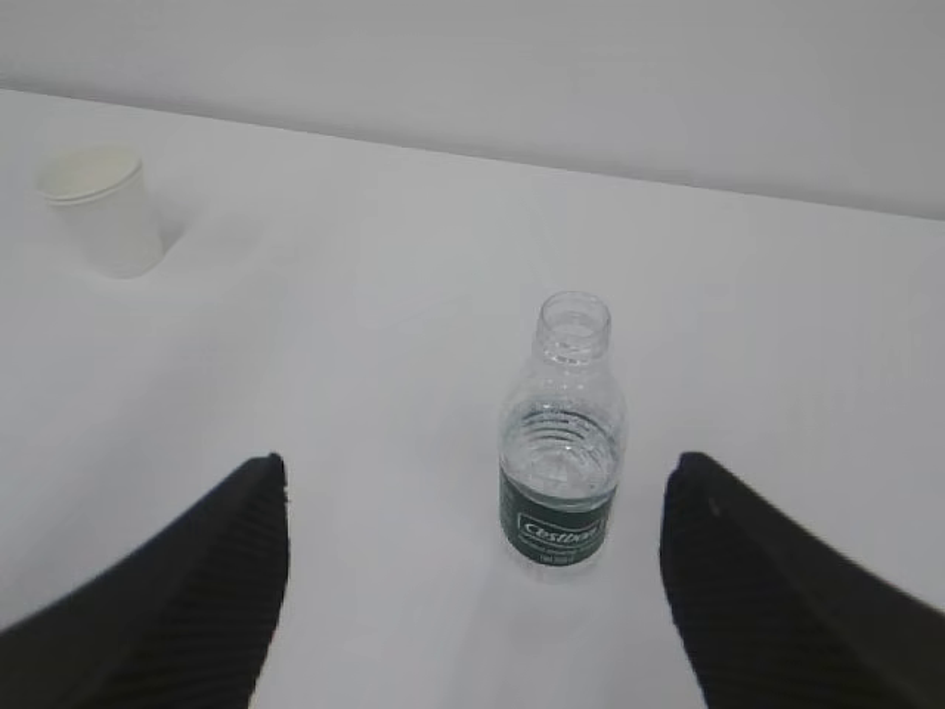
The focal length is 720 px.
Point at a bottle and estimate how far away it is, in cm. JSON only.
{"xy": [563, 437], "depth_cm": 31.7}
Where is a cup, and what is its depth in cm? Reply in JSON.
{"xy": [104, 209], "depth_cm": 52.2}
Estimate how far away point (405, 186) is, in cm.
64.6
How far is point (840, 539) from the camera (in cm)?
40.0
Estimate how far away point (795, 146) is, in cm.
61.3
